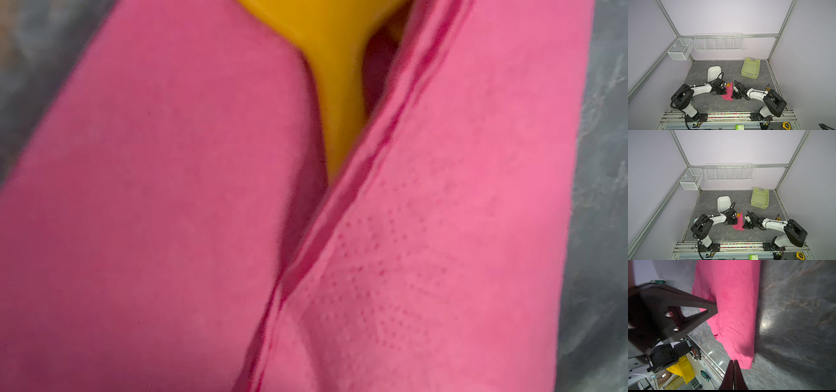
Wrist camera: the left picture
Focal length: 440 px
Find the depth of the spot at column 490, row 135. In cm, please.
7.6
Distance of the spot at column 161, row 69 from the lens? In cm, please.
6.2
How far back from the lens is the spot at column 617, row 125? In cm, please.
13.1
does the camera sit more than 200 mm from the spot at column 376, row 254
No
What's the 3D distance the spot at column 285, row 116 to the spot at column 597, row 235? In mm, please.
120
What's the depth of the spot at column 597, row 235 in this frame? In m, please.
0.141
